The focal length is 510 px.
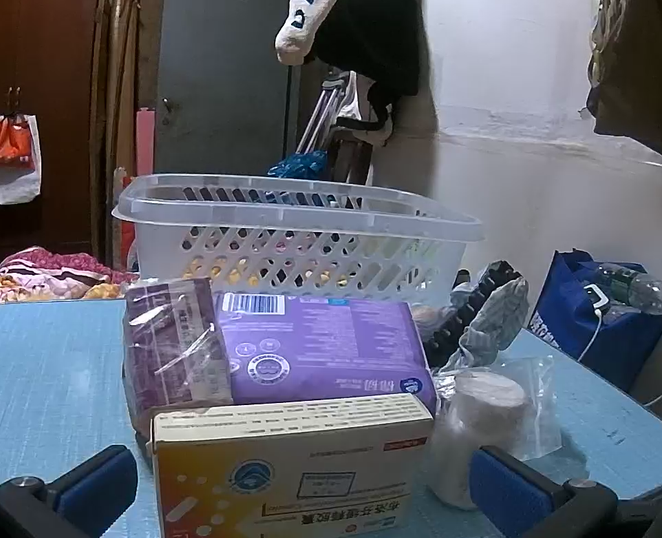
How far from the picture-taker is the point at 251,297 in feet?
0.96

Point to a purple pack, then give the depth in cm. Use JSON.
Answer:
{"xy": [330, 350], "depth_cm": 25.9}

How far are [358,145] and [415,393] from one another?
168.8 cm

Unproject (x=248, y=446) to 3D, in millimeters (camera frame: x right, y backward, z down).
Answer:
(-32, -190, 69)

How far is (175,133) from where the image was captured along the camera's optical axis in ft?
8.67

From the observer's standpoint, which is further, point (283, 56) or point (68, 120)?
point (68, 120)

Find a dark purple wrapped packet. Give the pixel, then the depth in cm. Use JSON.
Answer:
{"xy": [175, 350], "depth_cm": 21.2}

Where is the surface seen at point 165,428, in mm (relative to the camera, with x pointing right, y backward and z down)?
(-64, -184, 61)

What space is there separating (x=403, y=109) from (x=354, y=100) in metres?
0.16

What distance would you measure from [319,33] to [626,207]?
0.94 meters

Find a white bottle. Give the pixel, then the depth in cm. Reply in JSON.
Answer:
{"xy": [468, 430], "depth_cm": 23.9}

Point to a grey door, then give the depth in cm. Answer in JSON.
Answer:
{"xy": [219, 66], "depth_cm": 262.9}

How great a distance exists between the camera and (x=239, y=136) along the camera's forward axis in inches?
110.14

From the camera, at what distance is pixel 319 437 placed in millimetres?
200

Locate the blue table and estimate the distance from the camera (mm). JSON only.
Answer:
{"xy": [27, 380], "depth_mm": 318}

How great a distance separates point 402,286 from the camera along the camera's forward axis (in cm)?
39.0

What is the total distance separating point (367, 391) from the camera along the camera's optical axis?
241 millimetres

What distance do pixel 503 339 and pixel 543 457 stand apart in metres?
0.09

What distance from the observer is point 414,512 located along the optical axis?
247 millimetres

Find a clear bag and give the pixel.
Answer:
(536, 397)

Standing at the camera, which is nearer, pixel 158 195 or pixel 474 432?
pixel 474 432

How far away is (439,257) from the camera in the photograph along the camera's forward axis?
388 millimetres

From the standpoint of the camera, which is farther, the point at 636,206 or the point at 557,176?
the point at 557,176
